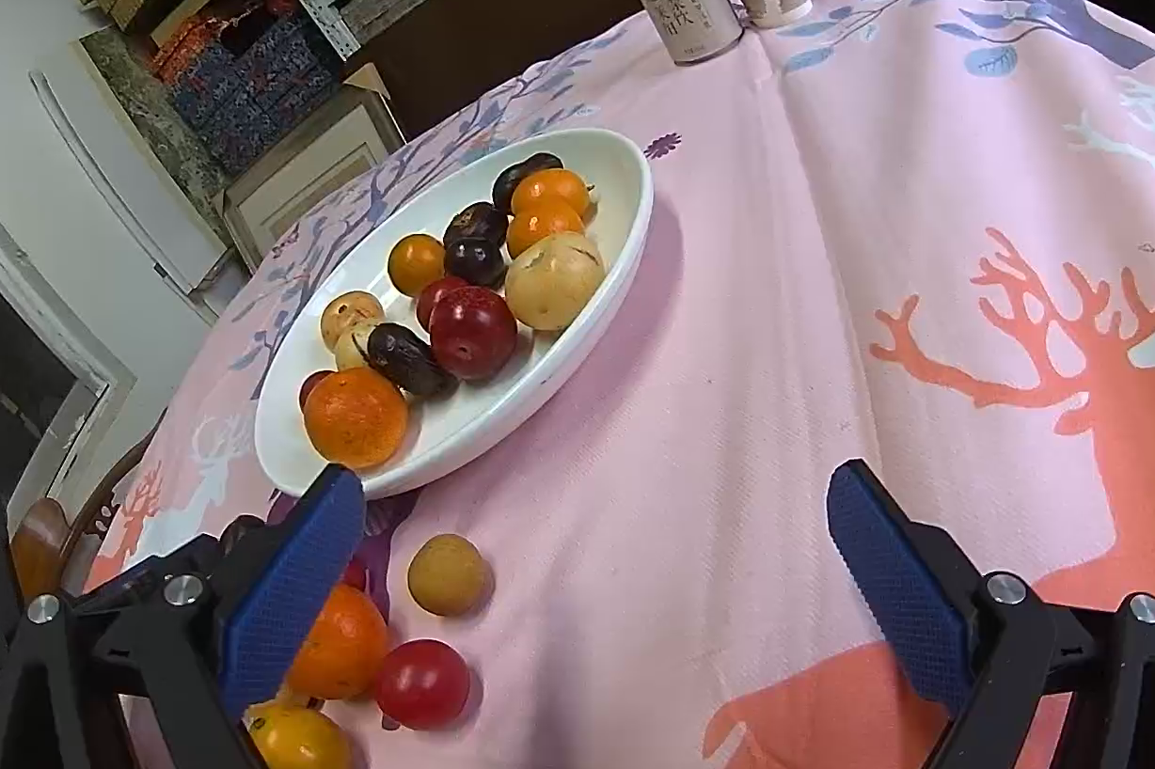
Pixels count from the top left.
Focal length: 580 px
Q1. From the camera's point of view, which is nearer: the red fruit at column 471, row 331 or the red tomato at column 424, row 680?
A1. the red tomato

Q2. Confirm or deny: the red fruit at column 471, row 331 is wider than 0.9 inches.
A2. yes

Q3. How far is the red fruit at column 471, row 331 from the red tomato at column 424, row 680? Roughly is fine. Write numbers in words.
A3. five inches

